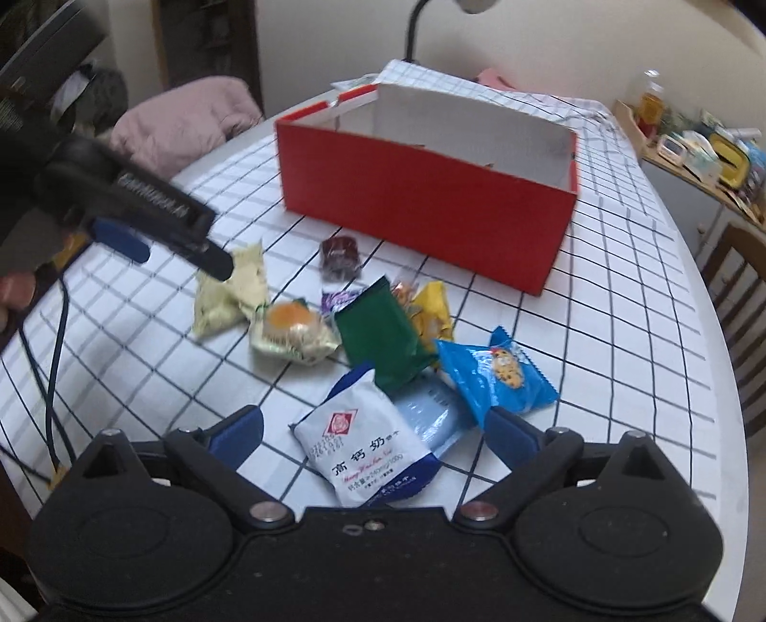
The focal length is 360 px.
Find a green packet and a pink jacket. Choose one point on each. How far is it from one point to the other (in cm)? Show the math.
Green packet: pixel (376, 329), depth ≈ 24.1 cm
Pink jacket: pixel (182, 124), depth ≈ 83.3 cm
Gap in the image plane ≈ 85.0 cm
Depth gap = 83.3 − 24.1 = 59.2 cm
Distance = √(gap in the image plane² + depth gap²) = √(85.0² + 59.2²) = 103.6 cm
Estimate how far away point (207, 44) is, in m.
2.268
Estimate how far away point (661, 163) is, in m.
0.586
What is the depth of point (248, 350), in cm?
25.6
